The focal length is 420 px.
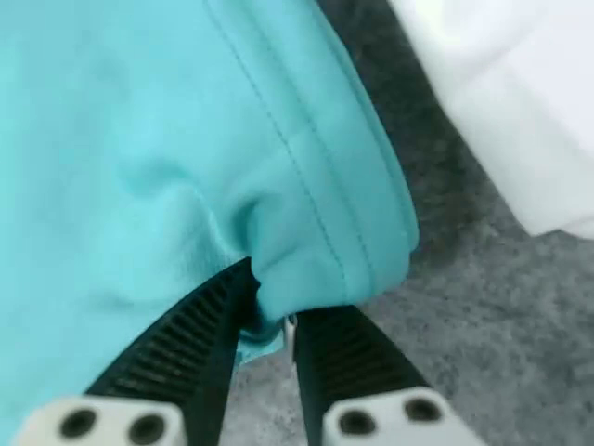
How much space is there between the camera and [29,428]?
7.0cm

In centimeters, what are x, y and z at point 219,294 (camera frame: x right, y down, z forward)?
(-1.9, 2.0, 11.2)

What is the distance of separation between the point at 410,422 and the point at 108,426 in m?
0.052

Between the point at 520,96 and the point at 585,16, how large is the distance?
18 millimetres

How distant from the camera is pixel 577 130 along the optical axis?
81mm

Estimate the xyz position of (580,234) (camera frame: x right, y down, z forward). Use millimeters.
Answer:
(60, 4, 87)

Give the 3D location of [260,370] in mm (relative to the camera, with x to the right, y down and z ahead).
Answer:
(-10, 49, 137)

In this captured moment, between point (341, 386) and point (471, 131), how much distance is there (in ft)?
0.206

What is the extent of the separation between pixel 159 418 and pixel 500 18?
101 mm

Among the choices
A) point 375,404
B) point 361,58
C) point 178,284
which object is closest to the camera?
point 375,404

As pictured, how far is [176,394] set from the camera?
8.2cm

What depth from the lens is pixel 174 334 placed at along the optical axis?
98 mm

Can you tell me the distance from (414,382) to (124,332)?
0.104 m

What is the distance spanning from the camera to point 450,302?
0.118 metres

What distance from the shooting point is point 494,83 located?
0.089 meters

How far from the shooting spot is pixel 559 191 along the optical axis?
85mm

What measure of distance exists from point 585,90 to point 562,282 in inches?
2.07

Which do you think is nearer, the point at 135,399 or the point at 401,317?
the point at 135,399

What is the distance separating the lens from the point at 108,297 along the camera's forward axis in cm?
14.7

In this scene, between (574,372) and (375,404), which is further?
(574,372)

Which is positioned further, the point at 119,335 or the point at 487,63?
the point at 119,335

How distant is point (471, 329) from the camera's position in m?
0.118

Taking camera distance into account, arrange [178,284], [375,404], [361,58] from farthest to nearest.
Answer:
[178,284]
[361,58]
[375,404]
